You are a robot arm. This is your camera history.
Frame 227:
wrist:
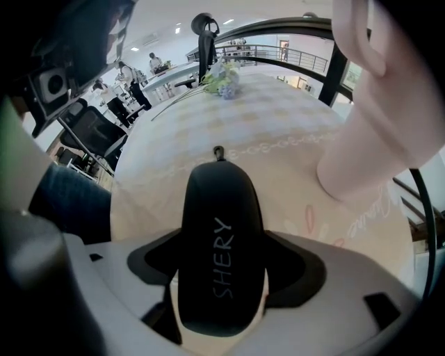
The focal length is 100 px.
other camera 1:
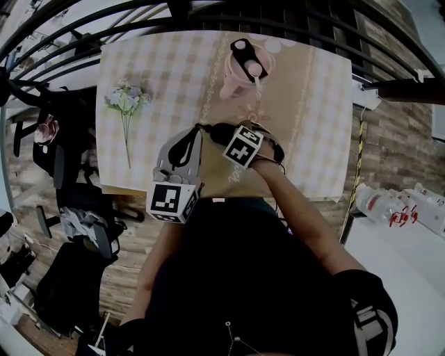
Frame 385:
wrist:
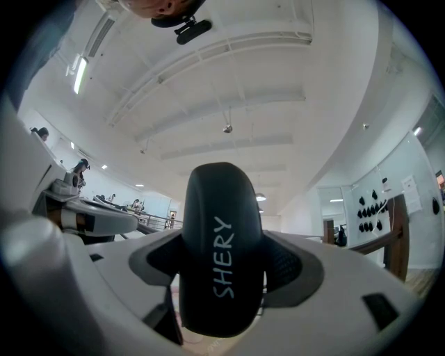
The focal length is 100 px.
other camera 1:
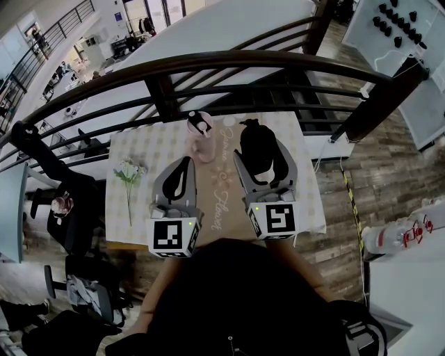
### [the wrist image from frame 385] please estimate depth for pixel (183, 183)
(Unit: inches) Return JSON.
{"answer_in": 249.4}

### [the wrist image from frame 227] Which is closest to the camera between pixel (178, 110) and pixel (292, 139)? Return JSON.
{"answer": "pixel (292, 139)"}

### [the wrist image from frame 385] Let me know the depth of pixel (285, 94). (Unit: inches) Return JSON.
{"answer_in": 70.9}

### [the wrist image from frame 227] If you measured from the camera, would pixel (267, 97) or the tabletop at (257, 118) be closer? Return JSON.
{"answer": "tabletop at (257, 118)"}

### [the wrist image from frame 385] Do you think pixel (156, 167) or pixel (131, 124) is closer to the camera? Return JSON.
{"answer": "pixel (131, 124)"}

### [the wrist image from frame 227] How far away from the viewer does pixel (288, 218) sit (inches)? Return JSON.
{"answer_in": 4.1}

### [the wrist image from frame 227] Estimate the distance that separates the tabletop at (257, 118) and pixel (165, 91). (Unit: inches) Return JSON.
{"answer_in": 156.9}

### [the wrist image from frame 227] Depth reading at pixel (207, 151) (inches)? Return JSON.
{"answer_in": 6.7}

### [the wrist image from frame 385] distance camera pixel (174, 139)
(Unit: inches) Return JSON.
{"answer_in": 144.4}

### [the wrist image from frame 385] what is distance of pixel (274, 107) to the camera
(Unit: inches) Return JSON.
{"answer_in": 86.5}

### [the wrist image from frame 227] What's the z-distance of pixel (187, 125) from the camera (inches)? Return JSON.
{"answer_in": 8.5}

